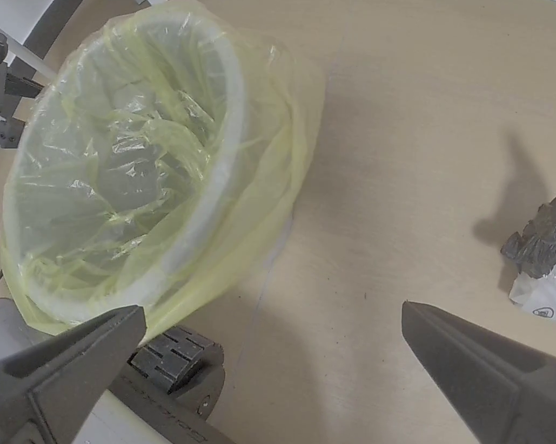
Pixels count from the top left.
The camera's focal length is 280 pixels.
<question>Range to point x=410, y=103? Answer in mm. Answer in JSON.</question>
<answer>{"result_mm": 346}</answer>
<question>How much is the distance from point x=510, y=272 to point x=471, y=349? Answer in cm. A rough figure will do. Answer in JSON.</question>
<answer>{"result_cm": 32}</answer>
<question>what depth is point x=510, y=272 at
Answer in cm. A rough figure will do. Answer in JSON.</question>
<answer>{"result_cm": 28}</answer>
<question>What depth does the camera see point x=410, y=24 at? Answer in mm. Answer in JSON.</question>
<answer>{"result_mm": 360}</answer>
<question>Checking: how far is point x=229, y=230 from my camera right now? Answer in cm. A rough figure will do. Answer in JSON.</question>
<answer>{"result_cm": 13}</answer>
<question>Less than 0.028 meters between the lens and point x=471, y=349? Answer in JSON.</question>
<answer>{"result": false}</answer>
